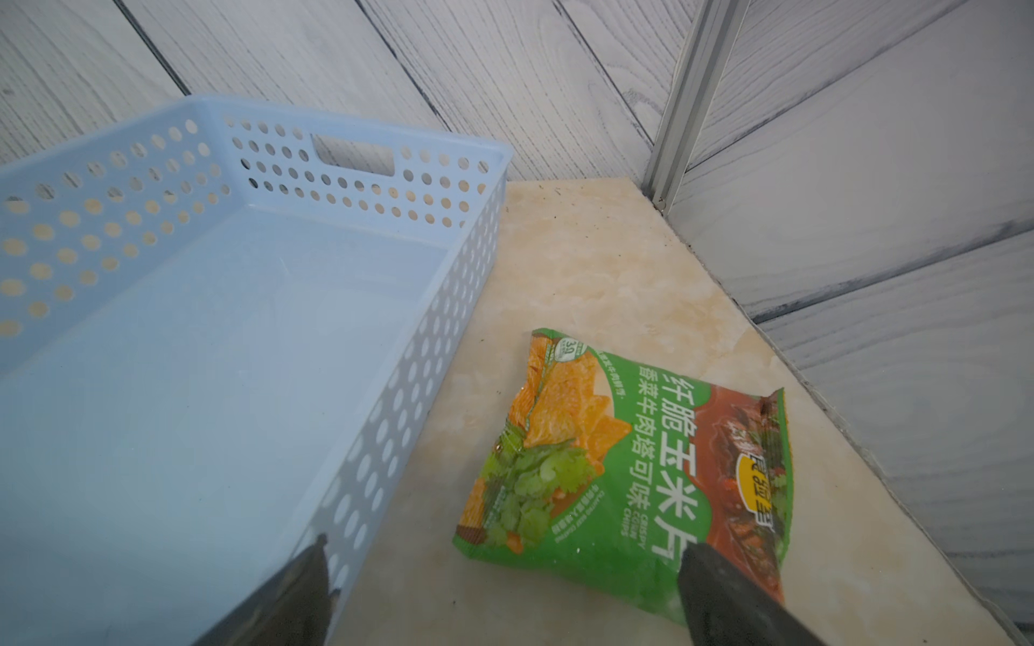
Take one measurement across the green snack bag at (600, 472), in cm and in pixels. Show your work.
Actual size ≈ 12.1 cm
Edge pixels: (496, 445), (790, 522)
Size in the image = sqrt((790 - 496)^2 + (522 - 445)^2) = 304 px
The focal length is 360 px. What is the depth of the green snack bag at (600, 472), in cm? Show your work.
Distance = focal length * actual size / size in the image = 360 * 12.1 / 304 = 14.3 cm
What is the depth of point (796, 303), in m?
0.291
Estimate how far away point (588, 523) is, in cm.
13.5
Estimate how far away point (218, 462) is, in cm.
17.1
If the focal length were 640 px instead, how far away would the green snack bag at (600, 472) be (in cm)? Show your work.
Distance = focal length * actual size / size in the image = 640 * 12.1 / 304 = 25.5 cm
